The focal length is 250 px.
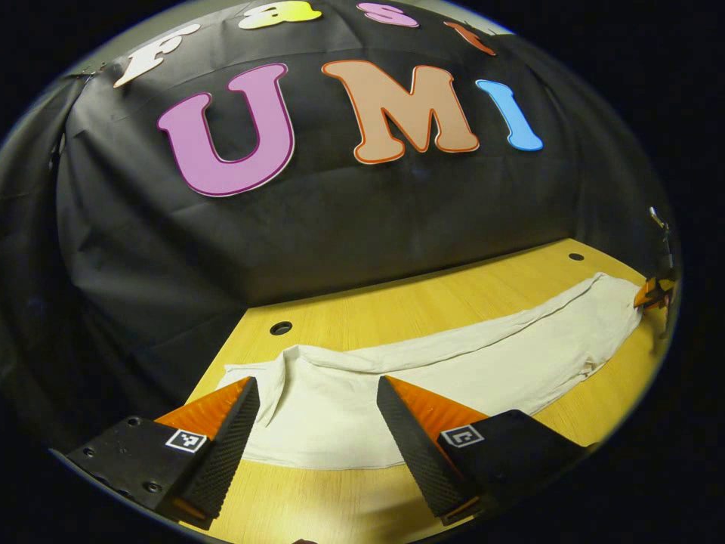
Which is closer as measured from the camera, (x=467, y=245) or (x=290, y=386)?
(x=290, y=386)

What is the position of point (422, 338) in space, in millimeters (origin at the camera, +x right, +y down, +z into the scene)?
(101, 121, 372)

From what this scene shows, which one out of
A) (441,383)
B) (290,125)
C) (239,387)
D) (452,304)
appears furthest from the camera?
(452,304)

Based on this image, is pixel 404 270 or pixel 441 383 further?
pixel 404 270

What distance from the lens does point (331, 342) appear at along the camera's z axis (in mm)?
435

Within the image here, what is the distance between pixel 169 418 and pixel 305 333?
0.417 m

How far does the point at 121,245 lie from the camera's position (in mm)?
368

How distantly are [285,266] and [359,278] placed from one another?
0.596ft

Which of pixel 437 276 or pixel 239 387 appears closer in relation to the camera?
pixel 239 387

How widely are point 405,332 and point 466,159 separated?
17.61 inches

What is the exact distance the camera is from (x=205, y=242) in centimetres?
44.9

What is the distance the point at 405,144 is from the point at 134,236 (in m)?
0.664

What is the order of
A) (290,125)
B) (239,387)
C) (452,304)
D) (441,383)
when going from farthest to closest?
(452,304), (290,125), (441,383), (239,387)

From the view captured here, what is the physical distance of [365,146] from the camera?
16.63 inches

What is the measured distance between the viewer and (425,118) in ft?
1.340

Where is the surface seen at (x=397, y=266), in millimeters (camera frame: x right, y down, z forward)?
(86, -16, 583)

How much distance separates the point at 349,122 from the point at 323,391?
0.533m

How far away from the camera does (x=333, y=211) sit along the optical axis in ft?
1.590

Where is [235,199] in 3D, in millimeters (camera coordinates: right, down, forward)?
(-253, -173, 423)

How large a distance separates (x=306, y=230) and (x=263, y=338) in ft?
0.925

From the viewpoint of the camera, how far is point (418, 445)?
74 millimetres

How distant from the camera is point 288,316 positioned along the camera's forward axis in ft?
1.762

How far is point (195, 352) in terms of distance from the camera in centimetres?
54.1
